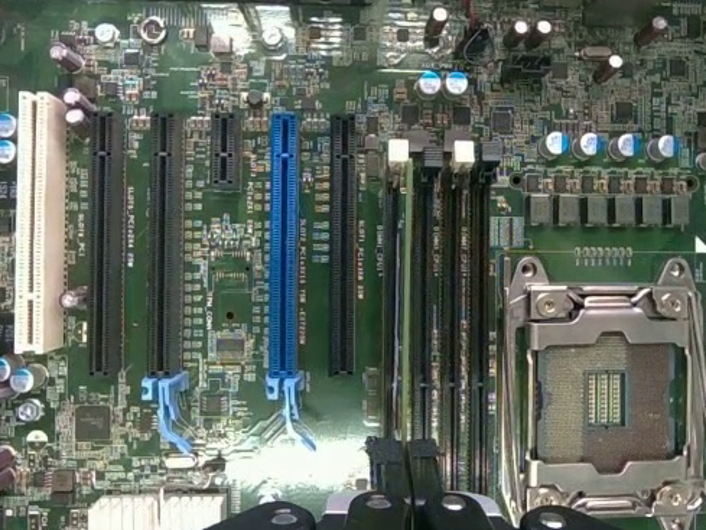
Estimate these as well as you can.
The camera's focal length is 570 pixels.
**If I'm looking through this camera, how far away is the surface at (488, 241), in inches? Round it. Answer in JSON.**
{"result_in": 8}

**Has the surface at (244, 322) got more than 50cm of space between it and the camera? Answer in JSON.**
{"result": false}

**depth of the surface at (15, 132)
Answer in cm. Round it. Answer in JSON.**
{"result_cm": 19}

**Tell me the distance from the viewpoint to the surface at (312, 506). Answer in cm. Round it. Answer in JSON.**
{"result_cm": 21}

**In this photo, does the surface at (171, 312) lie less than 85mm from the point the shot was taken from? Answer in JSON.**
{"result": false}

